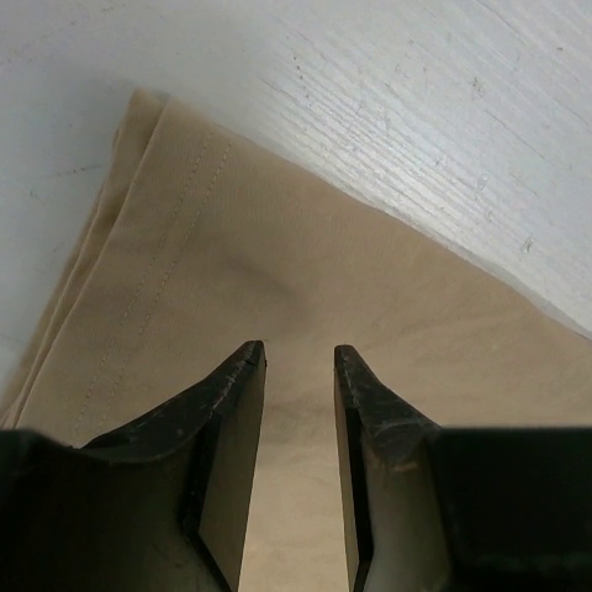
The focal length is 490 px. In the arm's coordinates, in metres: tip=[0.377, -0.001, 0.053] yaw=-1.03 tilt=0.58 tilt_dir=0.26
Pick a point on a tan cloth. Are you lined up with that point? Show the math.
Tan cloth: pixel (216, 247)
Where the gripper would land: (284, 313)
Gap right in the image ≈ -0.023 m
Gap up in the image ≈ 0.027 m
Image right, in the arm's axes = (cos(yaw), sin(yaw)) = (cos(-1.03), sin(-1.03)) = (0.515, -0.857)
Image up, in the arm's axes = (-sin(yaw), cos(yaw)) = (0.857, 0.515)
Move = gap right × image right + gap up × image up = -0.023 × (0.515, -0.857) + 0.027 × (0.857, 0.515) = (0.011, 0.034) m
Goal = tip + move = (0.377, -0.001) + (0.011, 0.034) = (0.388, 0.033) m
Distance to move = √(0.011² + 0.034²) = 0.036 m
Lined up (within 0.02 m)? 0.036 ≥ 0.02, so no
